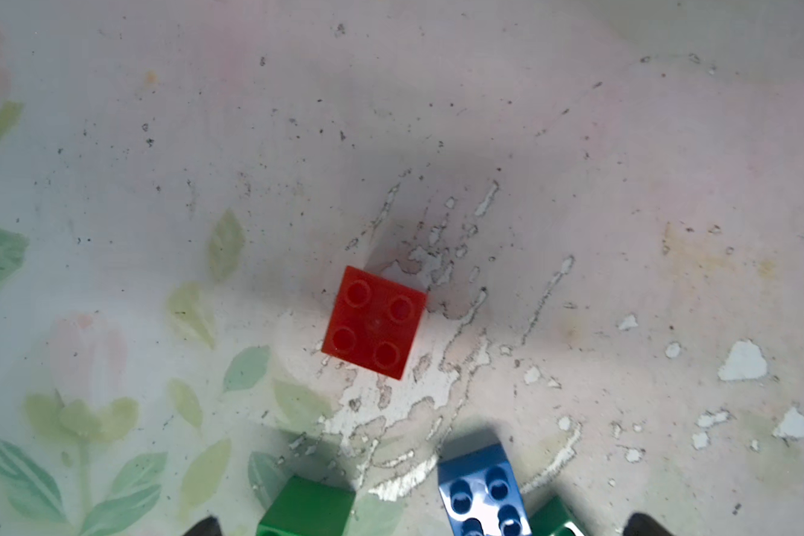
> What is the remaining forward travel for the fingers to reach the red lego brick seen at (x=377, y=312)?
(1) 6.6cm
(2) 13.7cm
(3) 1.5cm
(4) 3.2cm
(1) 6.6cm
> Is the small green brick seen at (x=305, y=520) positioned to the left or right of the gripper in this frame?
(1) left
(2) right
(1) left
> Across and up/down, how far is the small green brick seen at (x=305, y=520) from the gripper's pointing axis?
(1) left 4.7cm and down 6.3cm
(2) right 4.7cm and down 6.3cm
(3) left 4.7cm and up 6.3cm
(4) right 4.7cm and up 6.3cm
(1) left 4.7cm and down 6.3cm
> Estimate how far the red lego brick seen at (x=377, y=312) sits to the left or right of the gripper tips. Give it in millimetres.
Left 17mm.
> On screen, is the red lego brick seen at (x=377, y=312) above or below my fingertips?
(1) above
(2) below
(1) above
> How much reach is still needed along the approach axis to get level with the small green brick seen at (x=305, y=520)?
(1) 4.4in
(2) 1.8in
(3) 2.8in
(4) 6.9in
(2) 1.8in
